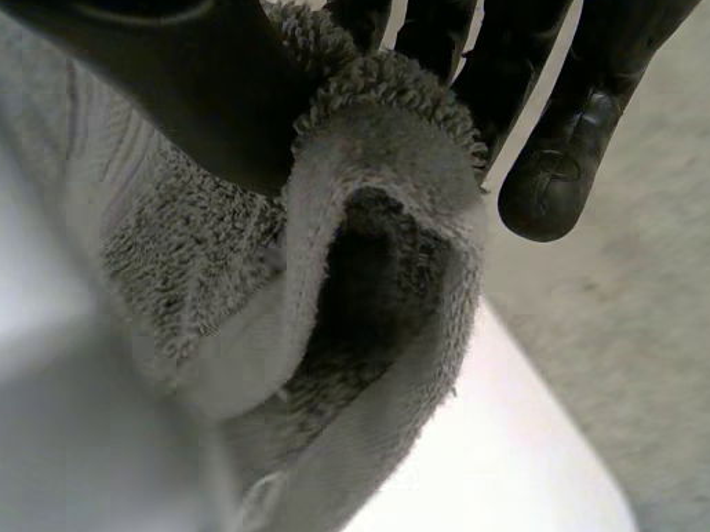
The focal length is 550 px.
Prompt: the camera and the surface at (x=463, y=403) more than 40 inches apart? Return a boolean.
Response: false

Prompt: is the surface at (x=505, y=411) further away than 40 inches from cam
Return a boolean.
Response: false

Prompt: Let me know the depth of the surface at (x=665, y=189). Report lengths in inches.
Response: about 21 inches

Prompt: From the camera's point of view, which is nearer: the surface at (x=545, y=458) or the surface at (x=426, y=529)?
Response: the surface at (x=426, y=529)

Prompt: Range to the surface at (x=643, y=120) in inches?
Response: about 21 inches

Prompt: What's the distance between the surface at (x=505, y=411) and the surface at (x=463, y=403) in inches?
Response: about 3 inches

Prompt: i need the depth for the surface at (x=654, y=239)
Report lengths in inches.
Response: about 22 inches

